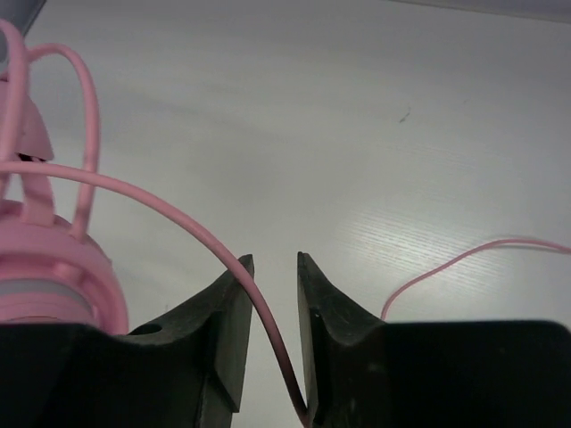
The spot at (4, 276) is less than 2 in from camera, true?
No.
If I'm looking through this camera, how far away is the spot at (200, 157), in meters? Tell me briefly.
The spot at (200, 157) has a depth from the camera of 0.481 m.
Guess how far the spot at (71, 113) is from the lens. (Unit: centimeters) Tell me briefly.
In this image, the depth of the spot at (71, 113) is roughly 53.2 cm.
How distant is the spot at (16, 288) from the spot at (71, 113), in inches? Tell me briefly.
The distance of the spot at (71, 113) from the spot at (16, 288) is about 20.4 in.
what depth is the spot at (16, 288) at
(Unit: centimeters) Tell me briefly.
From where the picture was taken, the spot at (16, 288) is about 11.0 cm away.
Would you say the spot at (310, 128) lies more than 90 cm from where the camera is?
No.
